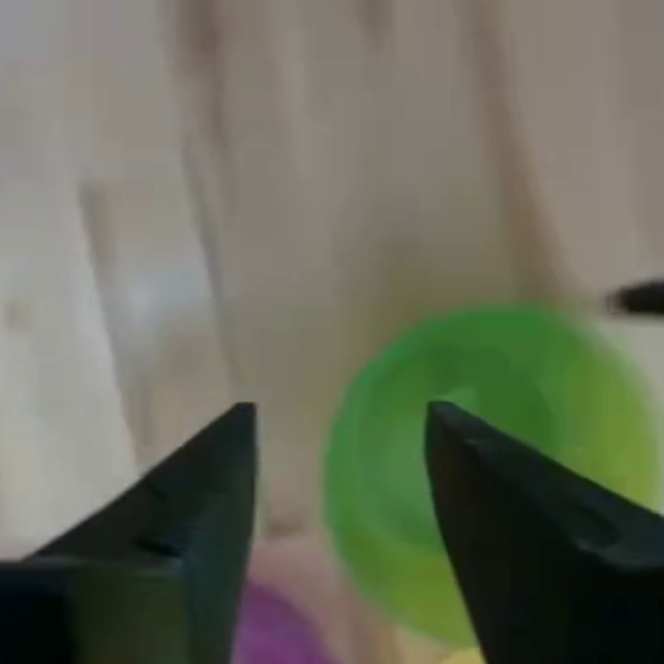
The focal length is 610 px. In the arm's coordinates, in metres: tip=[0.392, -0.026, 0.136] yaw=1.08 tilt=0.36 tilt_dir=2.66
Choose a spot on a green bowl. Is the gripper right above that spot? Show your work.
Green bowl: pixel (525, 385)
Spot straight below the gripper: (326, 384)
Gap right in the image: about 0.082 m
Gap up in the image: about 0.000 m
Image right, in the arm's axes = (cos(yaw), sin(yaw)) = (cos(1.08), sin(1.08)) = (0.471, 0.882)
Image up, in the arm's axes = (-sin(yaw), cos(yaw)) = (-0.882, 0.471)
Move = gap right * image right + gap up * image up = 0.082 * (0.471, 0.882) + 0.000 * (-0.882, 0.471) = (0.039, 0.072) m
Goal = tip + move = (0.392, -0.026) + (0.039, 0.072) = (0.431, 0.046) m
Length of the move = sqrt(0.039^2 + 0.072^2) = 0.082 m
Lined up (within 0.02 m)? 0.082 >= 0.02, so no
